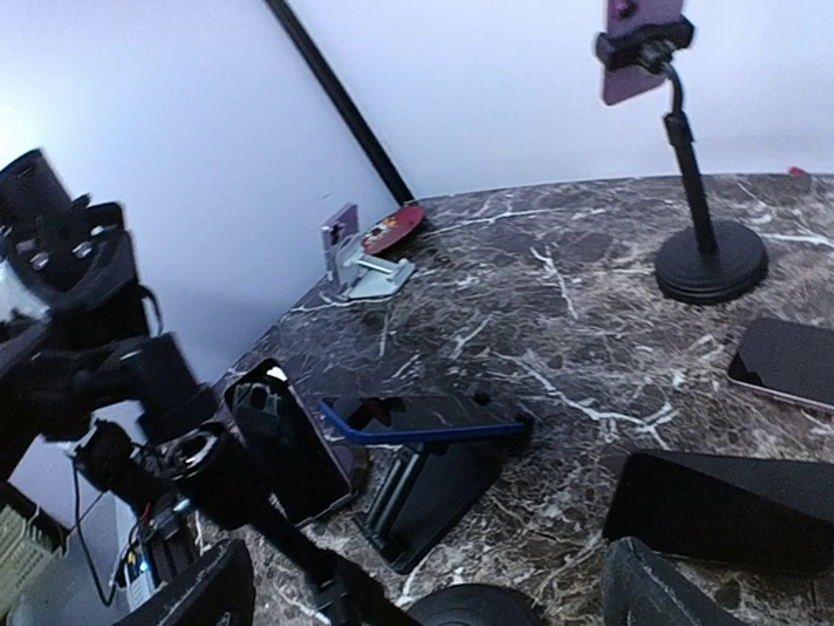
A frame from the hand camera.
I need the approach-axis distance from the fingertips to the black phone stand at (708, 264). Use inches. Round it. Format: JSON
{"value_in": 11}

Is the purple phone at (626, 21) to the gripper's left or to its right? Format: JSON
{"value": "right"}

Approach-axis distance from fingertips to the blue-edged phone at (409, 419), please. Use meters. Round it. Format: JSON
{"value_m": 0.21}

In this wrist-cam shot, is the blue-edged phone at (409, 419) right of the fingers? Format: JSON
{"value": false}

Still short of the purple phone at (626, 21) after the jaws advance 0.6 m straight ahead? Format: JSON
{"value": false}

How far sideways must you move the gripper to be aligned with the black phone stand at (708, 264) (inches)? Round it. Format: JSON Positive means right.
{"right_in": 10}

